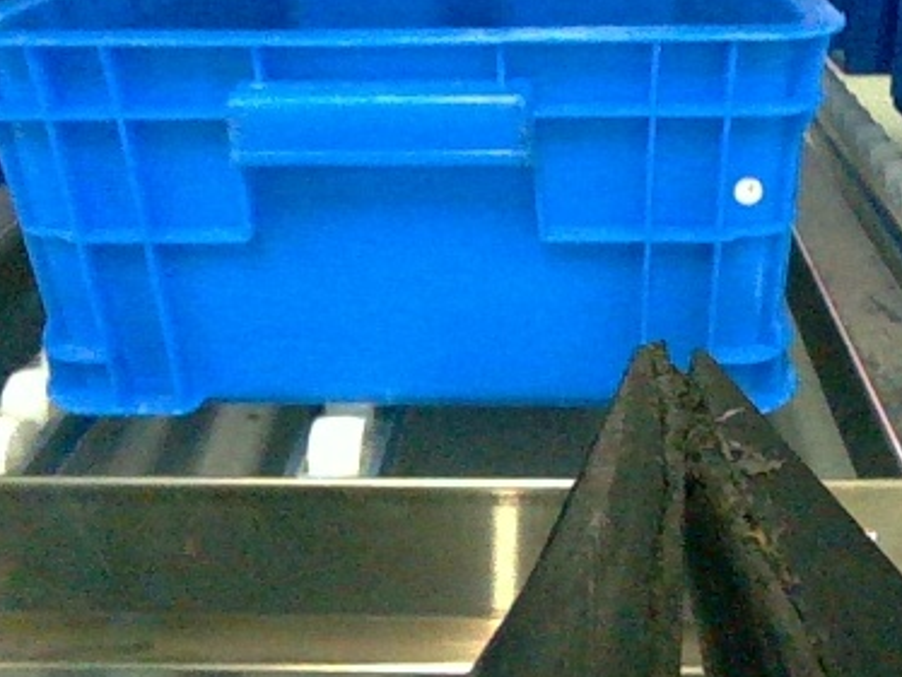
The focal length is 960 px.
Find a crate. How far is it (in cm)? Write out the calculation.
Location: (416, 133)
Edge pixels: (0, 153), (798, 143)
Size in pixels = √((798 - 0)² + (153 - 143)²) = 798 px
True size ≈ 28.7 cm
Depth = focal length · true size / size in pixels = 960 · 28.7 / 798 = 34.5 cm
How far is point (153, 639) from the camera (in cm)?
34.5
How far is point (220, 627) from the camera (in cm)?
34.3
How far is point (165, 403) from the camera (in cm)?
38.1
